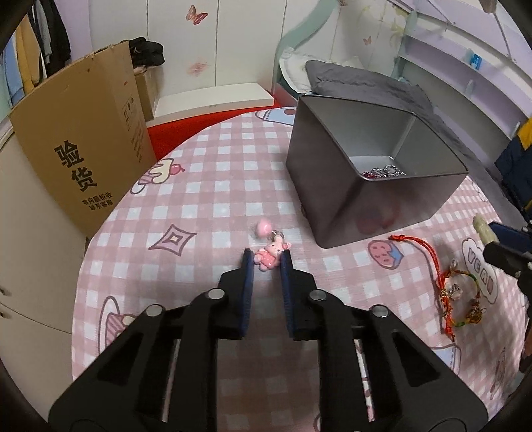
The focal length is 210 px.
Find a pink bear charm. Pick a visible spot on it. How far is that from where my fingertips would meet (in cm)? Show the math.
Where the fingertips would meet: pixel (267, 258), depth ≈ 13.1 cm
Pink bear charm: pixel (266, 257), depth ≈ 12.7 cm
Ahead = object depth - fingertip depth = 12.7 - 13.1 = -0.4 cm
Right of the fingertips ≈ 0.0 cm
Down from the fingertips ≈ -0.2 cm
Straight-line distance = sqrt(ahead^2 + right^2 + down^2) = sqrt((-0.4)^2 + 0.0^2 + (-0.2)^2) = 0.4 cm
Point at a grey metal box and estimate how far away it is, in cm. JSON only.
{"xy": [328, 149], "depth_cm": 10.9}
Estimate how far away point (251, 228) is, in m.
0.141
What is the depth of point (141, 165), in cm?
64.6
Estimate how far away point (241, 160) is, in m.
0.185
